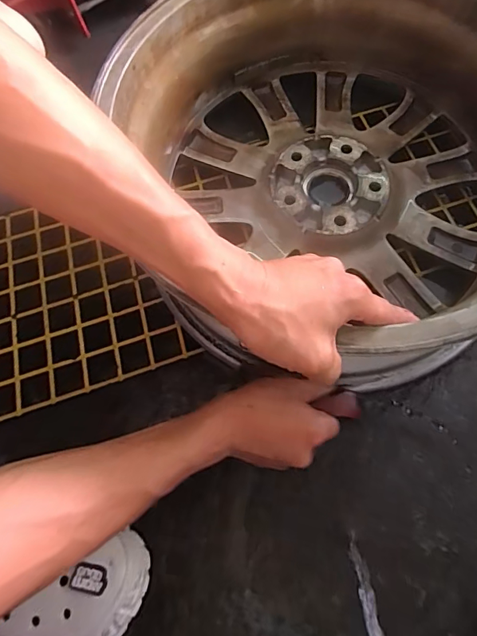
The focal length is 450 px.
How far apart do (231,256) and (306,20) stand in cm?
43.7

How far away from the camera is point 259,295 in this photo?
0.291 meters

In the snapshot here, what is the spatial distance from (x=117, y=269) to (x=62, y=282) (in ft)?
0.236

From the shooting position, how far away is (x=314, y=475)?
50.0 cm

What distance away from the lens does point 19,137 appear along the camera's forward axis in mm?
235

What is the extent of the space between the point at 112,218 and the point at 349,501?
1.228ft

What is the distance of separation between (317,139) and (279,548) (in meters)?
0.464

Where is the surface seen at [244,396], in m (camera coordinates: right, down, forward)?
(0.007, 0.064, 0.427)

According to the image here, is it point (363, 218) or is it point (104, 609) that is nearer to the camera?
point (104, 609)

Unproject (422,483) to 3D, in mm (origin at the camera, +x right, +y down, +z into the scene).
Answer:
(187, 158, 483)

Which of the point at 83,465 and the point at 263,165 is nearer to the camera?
the point at 83,465

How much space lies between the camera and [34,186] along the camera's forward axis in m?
0.261

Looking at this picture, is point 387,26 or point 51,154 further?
point 387,26

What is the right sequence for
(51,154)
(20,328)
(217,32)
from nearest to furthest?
(51,154), (217,32), (20,328)

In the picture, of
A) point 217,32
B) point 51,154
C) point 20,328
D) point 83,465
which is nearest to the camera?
point 51,154

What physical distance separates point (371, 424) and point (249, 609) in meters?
0.199

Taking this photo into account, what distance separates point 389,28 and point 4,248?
587 millimetres

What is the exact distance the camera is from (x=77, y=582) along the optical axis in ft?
1.430

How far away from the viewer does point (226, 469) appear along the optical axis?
1.679 feet

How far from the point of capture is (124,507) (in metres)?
0.359

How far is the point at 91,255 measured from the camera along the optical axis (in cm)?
59.4

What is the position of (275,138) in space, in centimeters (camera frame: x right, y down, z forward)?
(5.2, -25.4, 58.9)

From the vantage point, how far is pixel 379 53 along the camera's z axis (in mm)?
542
